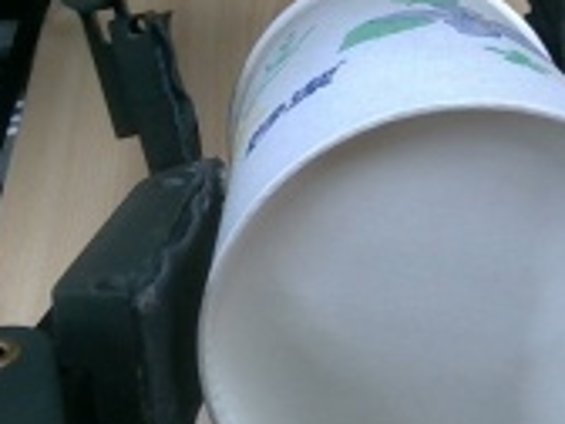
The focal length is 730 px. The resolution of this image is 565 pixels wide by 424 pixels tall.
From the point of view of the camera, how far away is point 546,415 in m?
0.075

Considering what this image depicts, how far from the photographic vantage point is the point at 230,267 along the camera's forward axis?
0.074 meters

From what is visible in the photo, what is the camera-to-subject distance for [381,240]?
0.234 ft

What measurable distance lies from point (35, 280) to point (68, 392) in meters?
0.216

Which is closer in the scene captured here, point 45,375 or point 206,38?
point 45,375

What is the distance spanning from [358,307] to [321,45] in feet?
0.117

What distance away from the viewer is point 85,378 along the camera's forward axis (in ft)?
0.239

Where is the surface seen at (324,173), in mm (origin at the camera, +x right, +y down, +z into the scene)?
(4, -4, 70)

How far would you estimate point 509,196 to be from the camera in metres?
0.069

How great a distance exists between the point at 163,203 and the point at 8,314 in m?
0.204

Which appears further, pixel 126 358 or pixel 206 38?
pixel 206 38

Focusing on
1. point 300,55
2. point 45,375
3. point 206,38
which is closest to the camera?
point 45,375

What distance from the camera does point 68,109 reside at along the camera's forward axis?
0.332 meters

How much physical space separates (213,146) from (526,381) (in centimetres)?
22.6

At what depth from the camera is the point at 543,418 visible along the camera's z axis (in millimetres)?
75

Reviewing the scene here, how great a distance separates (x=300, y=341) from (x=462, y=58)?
0.111 ft

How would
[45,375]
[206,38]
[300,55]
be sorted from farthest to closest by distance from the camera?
1. [206,38]
2. [300,55]
3. [45,375]

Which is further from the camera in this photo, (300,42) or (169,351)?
(300,42)

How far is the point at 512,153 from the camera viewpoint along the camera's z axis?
6.7 centimetres

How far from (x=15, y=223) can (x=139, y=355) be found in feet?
0.802

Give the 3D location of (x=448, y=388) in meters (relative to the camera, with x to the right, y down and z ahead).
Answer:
(0.017, 0.018, 0.076)

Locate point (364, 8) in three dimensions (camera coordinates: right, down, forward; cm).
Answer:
(1.1, -2.8, 9.8)

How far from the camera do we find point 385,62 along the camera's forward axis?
7.7 cm
